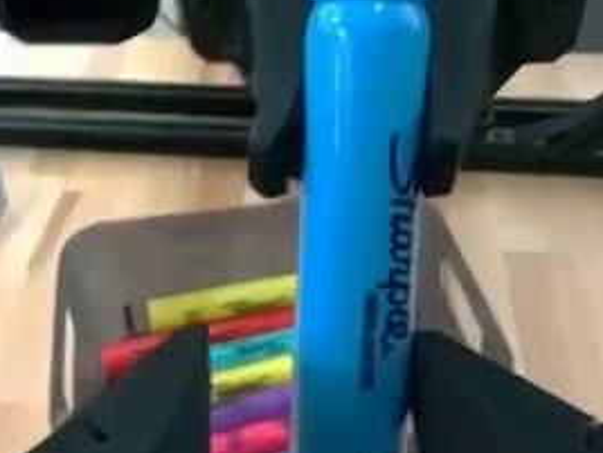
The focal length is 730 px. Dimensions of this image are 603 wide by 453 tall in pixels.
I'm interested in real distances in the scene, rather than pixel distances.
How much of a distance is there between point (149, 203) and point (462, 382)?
0.444 metres

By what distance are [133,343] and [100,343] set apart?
0.75 inches

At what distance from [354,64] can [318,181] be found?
0.61 inches

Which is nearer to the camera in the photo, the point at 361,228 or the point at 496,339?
the point at 361,228

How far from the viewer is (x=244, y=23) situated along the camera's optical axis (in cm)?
14.9

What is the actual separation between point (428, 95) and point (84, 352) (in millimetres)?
311

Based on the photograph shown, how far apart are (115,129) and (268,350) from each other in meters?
0.244

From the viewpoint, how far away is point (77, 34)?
18.0 centimetres

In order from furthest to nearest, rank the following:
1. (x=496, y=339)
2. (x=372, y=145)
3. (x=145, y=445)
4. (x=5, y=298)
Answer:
1. (x=5, y=298)
2. (x=496, y=339)
3. (x=372, y=145)
4. (x=145, y=445)

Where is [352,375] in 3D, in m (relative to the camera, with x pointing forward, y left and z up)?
(0.097, -0.006, -0.020)

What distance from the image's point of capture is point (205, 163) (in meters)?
0.548

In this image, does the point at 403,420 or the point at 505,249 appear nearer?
the point at 403,420

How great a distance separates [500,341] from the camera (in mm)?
330

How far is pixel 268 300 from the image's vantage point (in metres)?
0.409

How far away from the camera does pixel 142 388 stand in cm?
8.2

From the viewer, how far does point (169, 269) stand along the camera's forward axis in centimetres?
40.0

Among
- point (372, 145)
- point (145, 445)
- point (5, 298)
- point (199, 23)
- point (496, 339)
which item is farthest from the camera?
point (5, 298)

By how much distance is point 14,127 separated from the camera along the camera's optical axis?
0.548 metres

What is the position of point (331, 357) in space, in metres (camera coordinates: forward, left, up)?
(0.097, -0.004, -0.017)

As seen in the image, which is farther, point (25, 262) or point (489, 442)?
point (25, 262)

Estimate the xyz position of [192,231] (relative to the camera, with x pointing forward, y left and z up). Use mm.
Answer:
(385, 59, -2)

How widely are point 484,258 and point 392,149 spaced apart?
399mm

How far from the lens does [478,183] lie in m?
0.535
